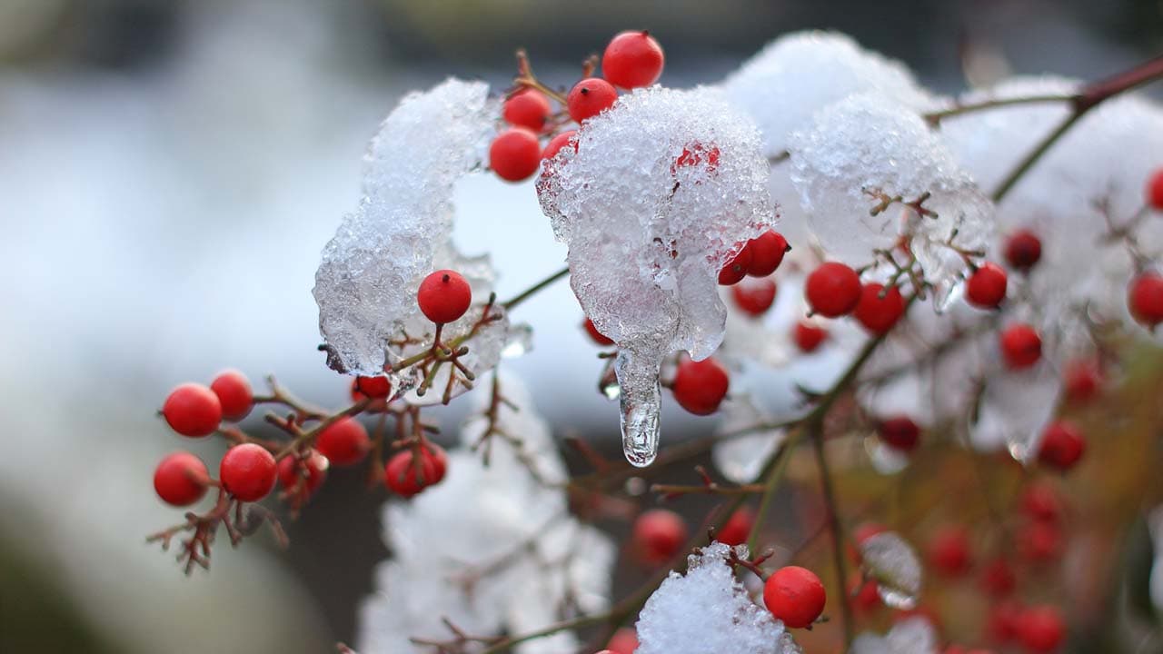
For my lab report, what is the width of the ice crystal at pixel (x=656, y=231)? Reply in plain English. Answer: 2.7cm or so.
length the ice crystal at pixel (x=656, y=231) please
Reply in plain English. Answer: 4.7cm end to end.
What distance is the ice crystal at pixel (x=656, y=231) from the camera at? Reply in plain English. Answer: Its depth is about 18.3cm.
For this image, determine the depth of the cluster of red berry at pixel (x=305, y=442). Reply in plain English. Answer: About 21.4cm from the camera.
How long is the cluster of red berry at pixel (x=305, y=442), measured along its longest visible side? Reply in plain English. Answer: Around 5.4cm, longest side.
